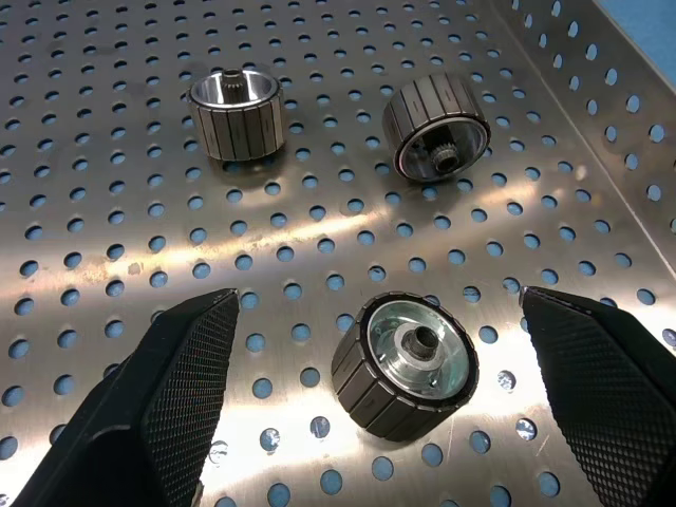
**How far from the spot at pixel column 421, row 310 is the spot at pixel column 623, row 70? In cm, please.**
17.6 cm

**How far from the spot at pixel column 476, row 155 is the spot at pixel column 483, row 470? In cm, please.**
13.7 cm

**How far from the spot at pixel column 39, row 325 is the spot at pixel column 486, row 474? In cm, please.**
18.5 cm

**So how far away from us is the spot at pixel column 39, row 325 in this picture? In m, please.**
0.170 m

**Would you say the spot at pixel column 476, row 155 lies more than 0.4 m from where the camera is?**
No

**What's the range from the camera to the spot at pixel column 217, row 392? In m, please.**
0.087 m

